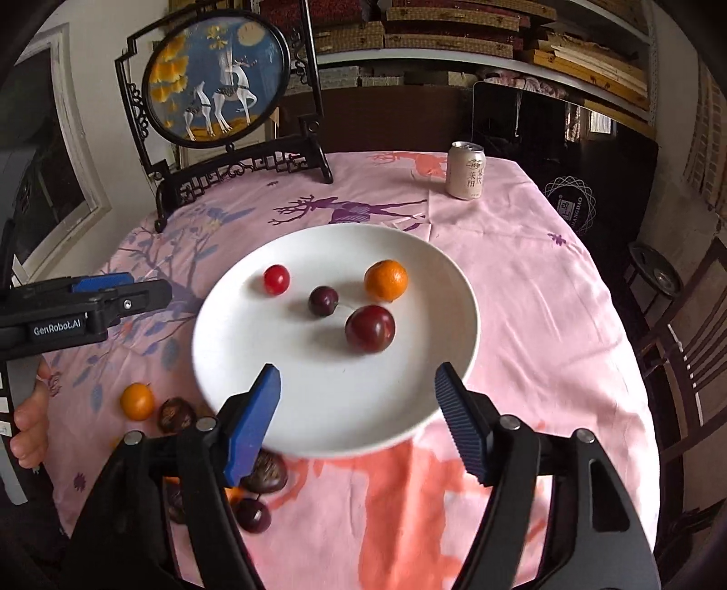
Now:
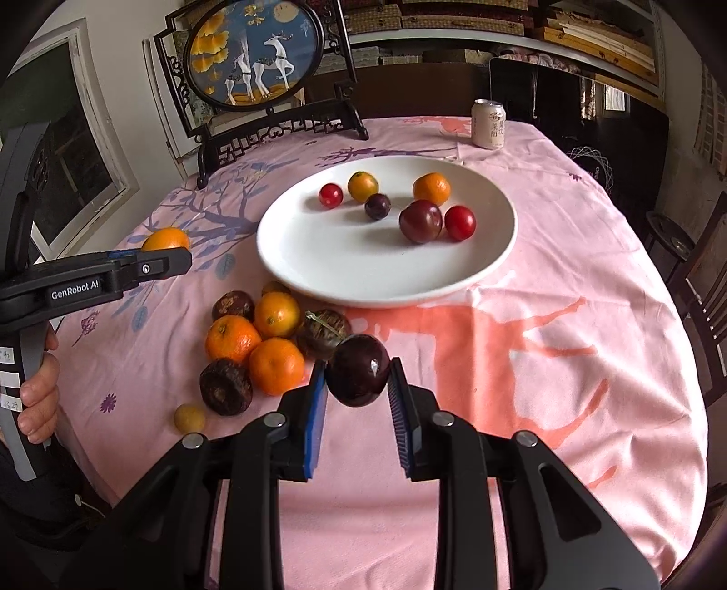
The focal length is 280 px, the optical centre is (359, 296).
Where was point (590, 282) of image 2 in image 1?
[556, 399]
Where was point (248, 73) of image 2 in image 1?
[207, 105]
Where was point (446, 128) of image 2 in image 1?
[419, 169]
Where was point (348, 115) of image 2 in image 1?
[312, 153]
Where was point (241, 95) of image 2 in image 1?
[200, 129]
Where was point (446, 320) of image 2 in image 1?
[383, 457]
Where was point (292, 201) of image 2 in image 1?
[234, 284]
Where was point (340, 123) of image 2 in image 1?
[304, 161]
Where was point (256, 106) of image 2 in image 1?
[216, 142]
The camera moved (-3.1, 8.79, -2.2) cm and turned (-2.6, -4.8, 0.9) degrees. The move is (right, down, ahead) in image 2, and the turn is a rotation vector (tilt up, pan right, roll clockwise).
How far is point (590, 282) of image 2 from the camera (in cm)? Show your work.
Same point in image 1: (556, 399)
Lens distortion: too large to triangulate
Estimated depth: about 18.9 cm
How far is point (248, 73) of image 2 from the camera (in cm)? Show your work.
Same point in image 1: (207, 105)
Lens distortion: too large to triangulate
Estimated depth: about 41.3 cm
